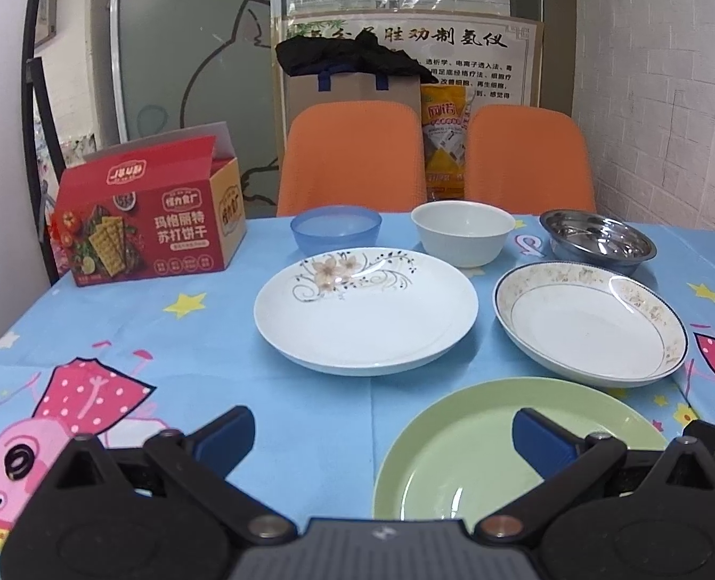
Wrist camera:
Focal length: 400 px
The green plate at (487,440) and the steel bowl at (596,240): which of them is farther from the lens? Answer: the steel bowl
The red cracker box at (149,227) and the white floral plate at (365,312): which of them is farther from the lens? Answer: the red cracker box
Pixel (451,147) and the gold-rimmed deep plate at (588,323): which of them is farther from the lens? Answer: pixel (451,147)
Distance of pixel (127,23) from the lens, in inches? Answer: ~46.3 inches
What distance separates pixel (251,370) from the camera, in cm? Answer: ~29.1 centimeters
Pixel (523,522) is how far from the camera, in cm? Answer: ~5.7 centimeters
